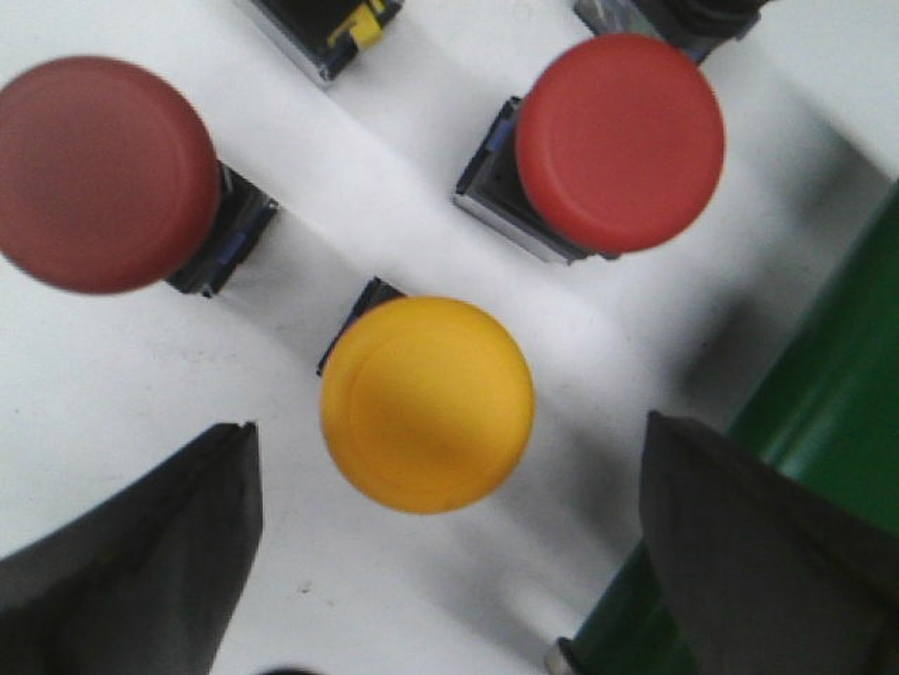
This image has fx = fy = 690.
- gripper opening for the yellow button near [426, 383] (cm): 3.8
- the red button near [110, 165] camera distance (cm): 11.1
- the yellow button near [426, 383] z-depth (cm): 11.9
